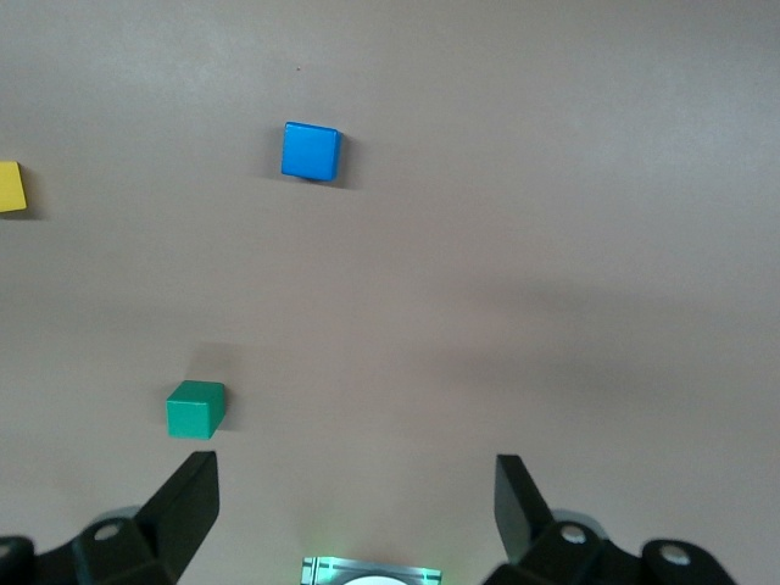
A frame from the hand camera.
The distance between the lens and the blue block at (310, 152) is 0.456 m.
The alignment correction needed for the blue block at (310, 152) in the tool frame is 0.066 m to the left and 0.162 m up.
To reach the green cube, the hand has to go left.
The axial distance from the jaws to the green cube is 0.363 m.
